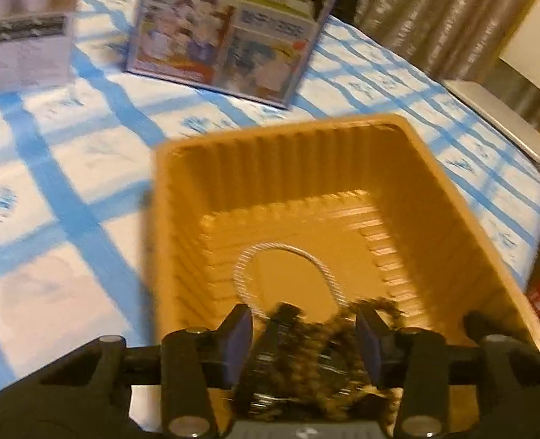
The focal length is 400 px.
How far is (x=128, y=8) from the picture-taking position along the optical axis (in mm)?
612

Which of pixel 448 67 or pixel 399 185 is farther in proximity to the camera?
pixel 448 67

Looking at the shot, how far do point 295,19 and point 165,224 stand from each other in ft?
1.022

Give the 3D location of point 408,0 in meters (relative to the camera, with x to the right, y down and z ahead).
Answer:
(0.624, -1.029, 1.566)

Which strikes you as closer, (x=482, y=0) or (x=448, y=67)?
(x=482, y=0)

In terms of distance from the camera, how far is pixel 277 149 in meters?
0.322

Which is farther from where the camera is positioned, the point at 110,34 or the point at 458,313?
the point at 110,34

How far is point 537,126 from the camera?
1322 mm

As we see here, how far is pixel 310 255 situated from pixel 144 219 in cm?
14.0

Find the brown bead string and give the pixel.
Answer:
[317,358]

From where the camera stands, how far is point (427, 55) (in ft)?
5.131

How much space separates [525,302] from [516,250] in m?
0.313

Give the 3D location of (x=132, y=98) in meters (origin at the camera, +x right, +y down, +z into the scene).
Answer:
(-0.161, -0.139, 0.426)

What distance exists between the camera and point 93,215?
0.984ft

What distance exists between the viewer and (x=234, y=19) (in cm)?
42.5

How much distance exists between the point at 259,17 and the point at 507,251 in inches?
16.92

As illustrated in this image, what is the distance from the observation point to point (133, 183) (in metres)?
0.338

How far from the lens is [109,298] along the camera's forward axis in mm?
257
